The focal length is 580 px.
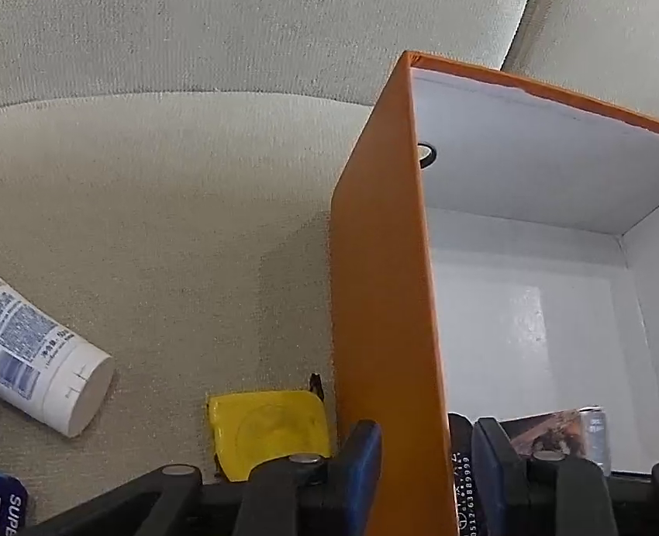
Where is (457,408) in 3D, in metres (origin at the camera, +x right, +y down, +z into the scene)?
(0.065, 0.073, 0.286)

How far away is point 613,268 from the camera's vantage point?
35.8cm

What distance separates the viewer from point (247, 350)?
0.930 ft

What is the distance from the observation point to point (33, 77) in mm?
345

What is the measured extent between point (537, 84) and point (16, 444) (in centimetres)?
29.9

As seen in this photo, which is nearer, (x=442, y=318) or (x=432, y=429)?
(x=432, y=429)

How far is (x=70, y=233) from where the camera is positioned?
29.7cm

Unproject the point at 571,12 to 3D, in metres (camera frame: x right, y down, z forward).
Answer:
(0.198, -0.225, 0.428)

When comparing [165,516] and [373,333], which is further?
[373,333]

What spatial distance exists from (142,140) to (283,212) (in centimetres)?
10.4

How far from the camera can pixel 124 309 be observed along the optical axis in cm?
28.1

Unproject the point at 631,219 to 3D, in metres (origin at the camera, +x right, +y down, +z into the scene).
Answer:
(0.203, -0.035, 0.351)

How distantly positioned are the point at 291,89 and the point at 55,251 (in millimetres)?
210

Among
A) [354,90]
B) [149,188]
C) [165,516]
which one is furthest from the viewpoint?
[354,90]

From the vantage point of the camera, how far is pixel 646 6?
433 mm

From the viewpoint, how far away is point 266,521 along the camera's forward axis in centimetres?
7.8

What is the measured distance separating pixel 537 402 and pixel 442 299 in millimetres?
79

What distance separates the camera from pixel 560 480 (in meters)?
0.084

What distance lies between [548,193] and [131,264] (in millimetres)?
246

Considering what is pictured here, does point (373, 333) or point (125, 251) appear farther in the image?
point (125, 251)

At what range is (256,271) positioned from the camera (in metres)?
0.308

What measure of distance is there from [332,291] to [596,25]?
351mm

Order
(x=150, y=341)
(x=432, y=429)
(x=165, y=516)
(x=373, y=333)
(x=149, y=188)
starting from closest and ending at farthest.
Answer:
(x=165, y=516)
(x=432, y=429)
(x=373, y=333)
(x=150, y=341)
(x=149, y=188)
